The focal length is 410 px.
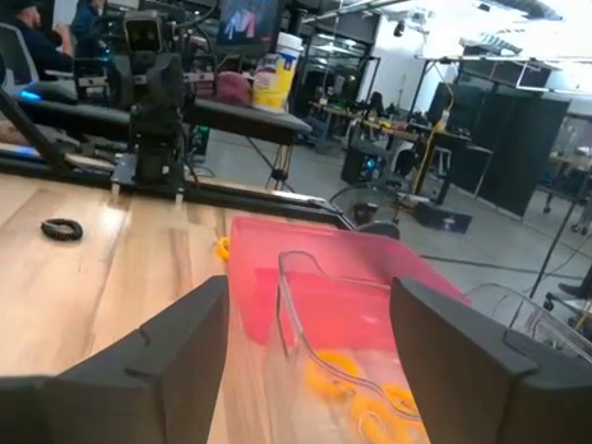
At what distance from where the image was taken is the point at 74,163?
67.5 centimetres

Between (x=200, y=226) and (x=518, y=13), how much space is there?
570.7cm

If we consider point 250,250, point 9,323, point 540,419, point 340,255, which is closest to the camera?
point 540,419

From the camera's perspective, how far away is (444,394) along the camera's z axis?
8.2 centimetres

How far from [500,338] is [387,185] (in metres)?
4.754

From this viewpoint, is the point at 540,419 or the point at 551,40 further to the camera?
the point at 551,40

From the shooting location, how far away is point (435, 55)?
211.07 inches

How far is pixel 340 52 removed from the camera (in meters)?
5.426

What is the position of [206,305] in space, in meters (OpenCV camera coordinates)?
(-0.019, 0.017, 0.083)

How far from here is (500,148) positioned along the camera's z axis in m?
5.194

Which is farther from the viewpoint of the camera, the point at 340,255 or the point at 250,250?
the point at 340,255

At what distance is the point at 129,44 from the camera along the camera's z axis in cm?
51.9

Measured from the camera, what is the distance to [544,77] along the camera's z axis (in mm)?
5044

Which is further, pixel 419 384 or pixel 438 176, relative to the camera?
pixel 438 176

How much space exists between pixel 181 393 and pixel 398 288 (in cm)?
5.9

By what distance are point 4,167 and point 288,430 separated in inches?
24.08

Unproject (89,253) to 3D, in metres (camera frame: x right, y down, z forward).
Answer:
(-0.244, 0.037, 0.474)

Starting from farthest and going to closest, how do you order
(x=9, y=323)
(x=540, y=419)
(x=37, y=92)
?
(x=37, y=92), (x=9, y=323), (x=540, y=419)

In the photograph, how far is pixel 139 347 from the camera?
6.5cm

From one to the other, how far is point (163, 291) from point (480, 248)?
4.085 m

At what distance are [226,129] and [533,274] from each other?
3508 millimetres

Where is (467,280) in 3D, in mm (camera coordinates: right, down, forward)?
(1276, 435, 3145)

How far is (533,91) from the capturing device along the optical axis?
5014 millimetres
